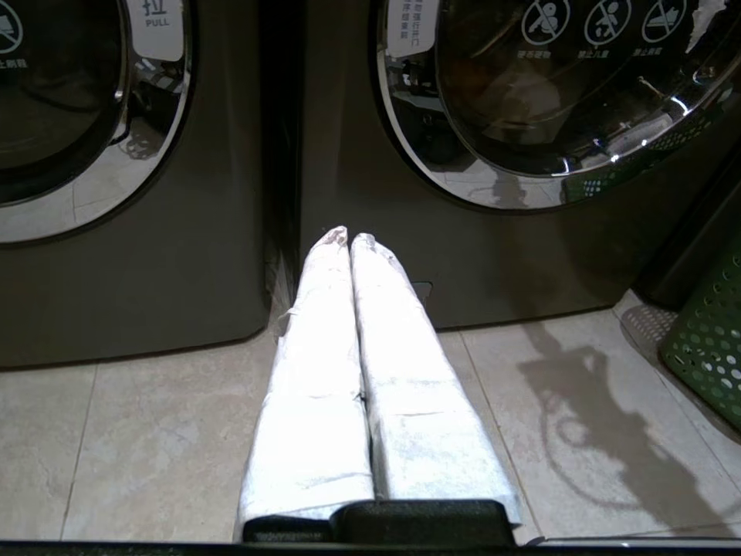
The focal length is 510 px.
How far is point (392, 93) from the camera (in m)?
0.61
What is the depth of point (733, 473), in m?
0.78
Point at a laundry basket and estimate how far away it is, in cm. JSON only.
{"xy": [729, 346], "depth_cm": 78.3}
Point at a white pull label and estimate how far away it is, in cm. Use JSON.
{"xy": [411, 29], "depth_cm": 55.8}
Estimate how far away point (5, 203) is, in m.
0.63
